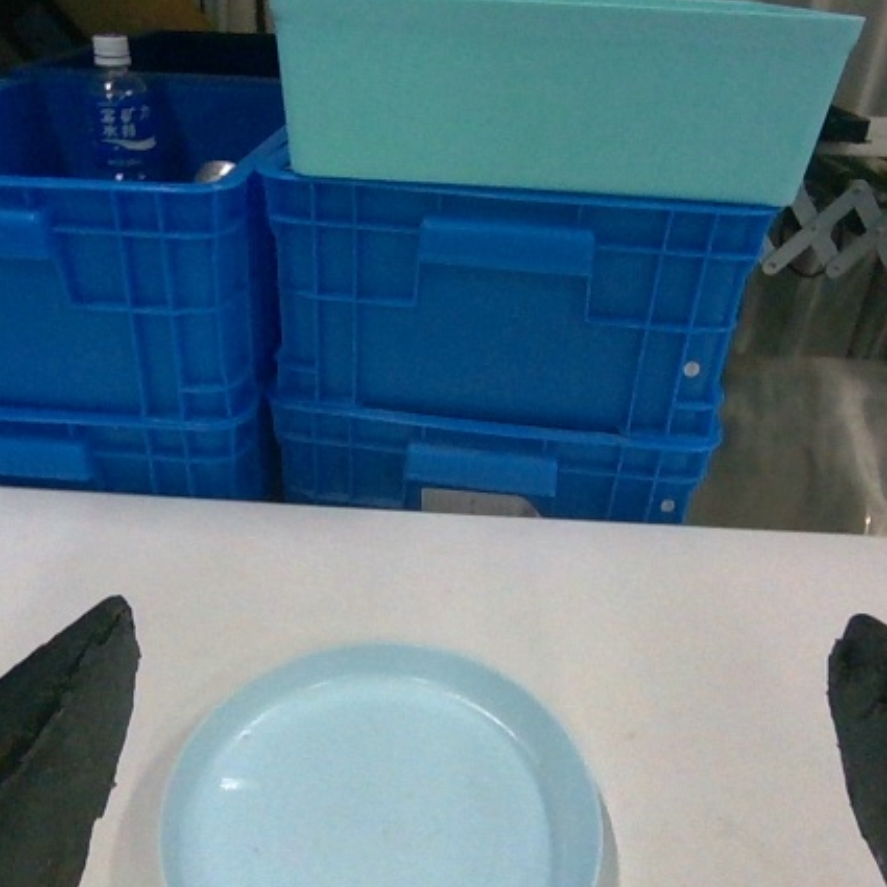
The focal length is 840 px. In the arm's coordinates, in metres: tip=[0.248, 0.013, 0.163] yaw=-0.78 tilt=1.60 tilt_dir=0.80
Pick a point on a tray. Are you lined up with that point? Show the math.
Tray: pixel (382, 800)
Going straight down, the gripper lands: below the picture
Gap right in the picture ≈ -0.014 m
Gap up in the picture ≈ 0.172 m
Picture right, in the arm's axes = (cos(yaw), sin(yaw)) = (cos(-0.78), sin(-0.78)) = (0.711, -0.703)
Picture up, in the arm's axes = (-sin(yaw), cos(yaw)) = (0.703, 0.711)
Move = gap right × picture right + gap up × picture up = -0.014 × (0.711, -0.703) + 0.172 × (0.703, 0.711) = (0.111, 0.132) m
Goal = tip + move = (0.248, 0.013) + (0.111, 0.132) = (0.359, 0.145) m
Distance to move = √(0.111² + 0.132²) = 0.172 m
Lined up (within 0.02 m)? 0.172 ≥ 0.02, so no
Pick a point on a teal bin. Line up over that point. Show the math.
Teal bin: pixel (549, 78)
Going straight down, the gripper lands: below the picture
Gap right in the picture ≈ 0.060 m
Gap up in the picture ≈ 0.420 m
Picture right, in the arm's axes = (cos(yaw), sin(yaw)) = (cos(-0.78), sin(-0.78)) = (0.711, -0.703)
Picture up, in the arm's axes = (-sin(yaw), cos(yaw)) = (0.703, 0.711)
Move = gap right × picture right + gap up × picture up = 0.060 × (0.711, -0.703) + 0.420 × (0.703, 0.711) = (0.338, 0.256) m
Goal = tip + move = (0.248, 0.013) + (0.338, 0.256) = (0.586, 0.269) m
Distance to move = √(0.338² + 0.256²) = 0.424 m
Already lined up (within 0.02 m)? 0.424 ≥ 0.02, so no
